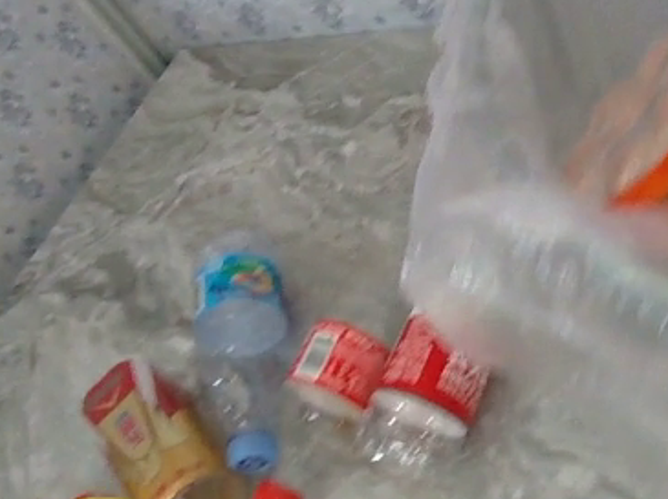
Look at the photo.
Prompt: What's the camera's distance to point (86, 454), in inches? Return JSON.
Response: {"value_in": 24.1}

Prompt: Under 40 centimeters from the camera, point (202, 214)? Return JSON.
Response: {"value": false}

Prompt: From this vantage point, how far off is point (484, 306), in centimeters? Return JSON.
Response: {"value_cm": 17.6}

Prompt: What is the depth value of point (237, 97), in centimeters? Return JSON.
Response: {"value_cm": 83.3}

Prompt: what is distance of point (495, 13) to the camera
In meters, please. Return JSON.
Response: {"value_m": 0.231}

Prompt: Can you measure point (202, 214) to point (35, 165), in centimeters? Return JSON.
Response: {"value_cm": 28.8}

